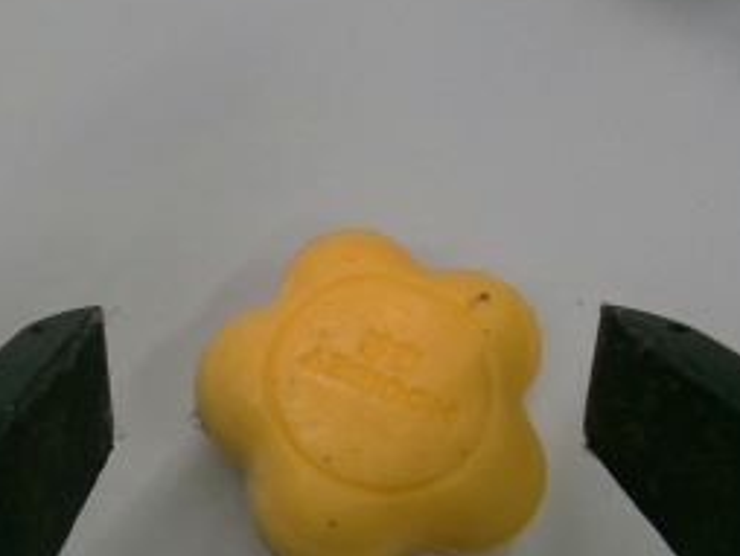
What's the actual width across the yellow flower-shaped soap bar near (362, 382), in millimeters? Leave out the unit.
61
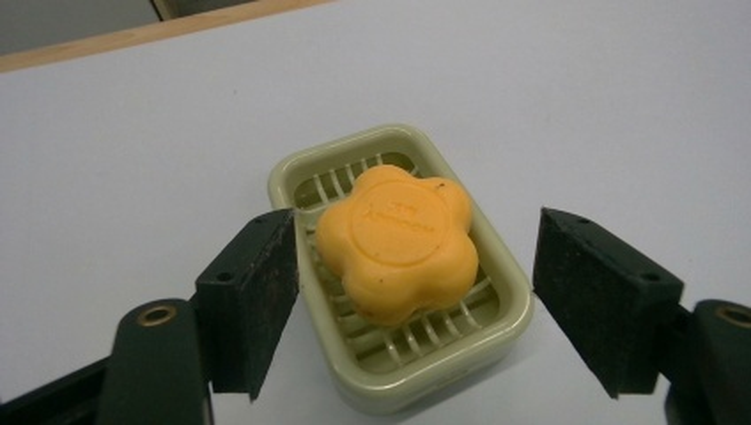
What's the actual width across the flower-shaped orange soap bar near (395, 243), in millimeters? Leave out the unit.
59
